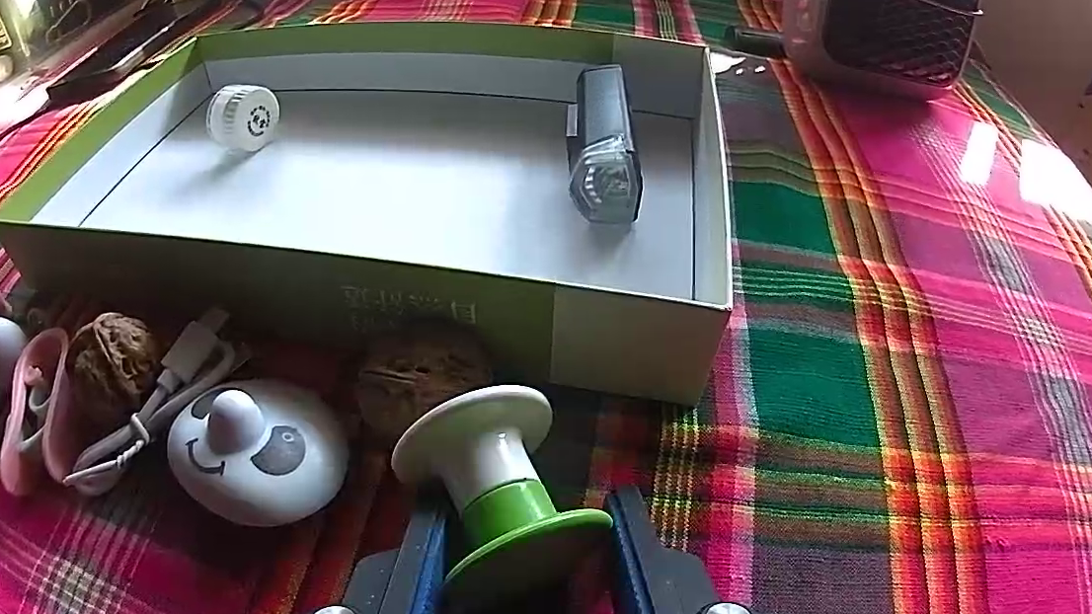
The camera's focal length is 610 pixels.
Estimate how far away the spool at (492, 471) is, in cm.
11.6
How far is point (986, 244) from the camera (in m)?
0.19
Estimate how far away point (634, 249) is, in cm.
18.3
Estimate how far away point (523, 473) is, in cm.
11.1
